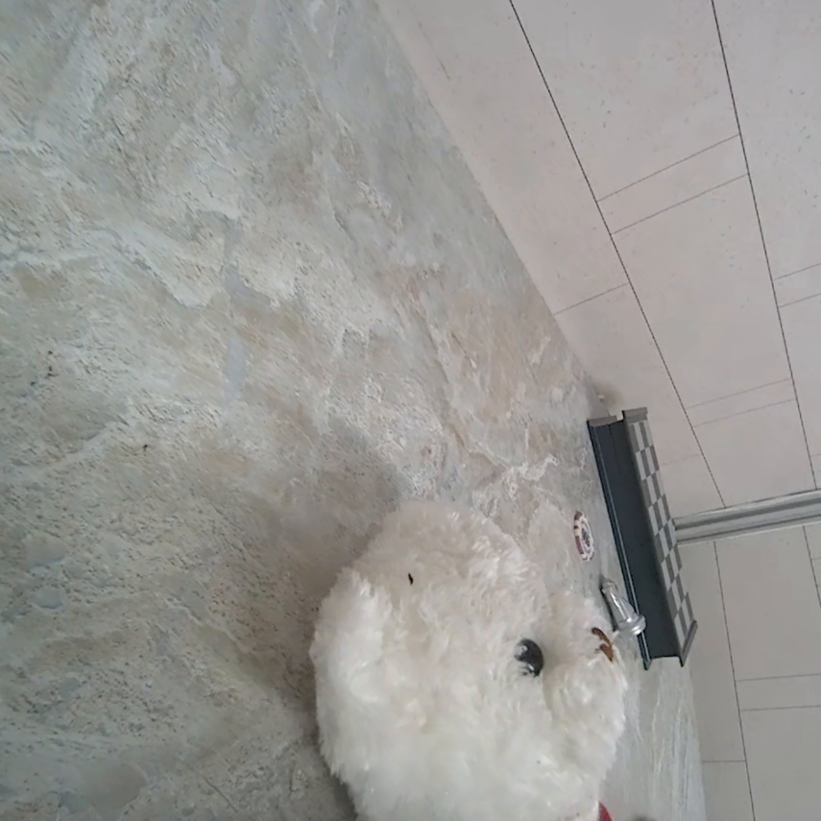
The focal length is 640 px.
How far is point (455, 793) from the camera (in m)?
0.208
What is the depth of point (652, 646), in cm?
65.9
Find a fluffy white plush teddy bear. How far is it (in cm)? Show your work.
Position in the image: (468, 663)
Endpoints: (332, 767), (611, 762)
Size in the image = √((611 − 332)² + (767 − 762)²) = 279 px
Actual size ≈ 9.4 cm
Distance from the camera = focal length × actual size ÷ size in the image = 640 × 9.4 ÷ 279 = 21.6 cm
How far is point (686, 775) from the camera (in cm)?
71.7
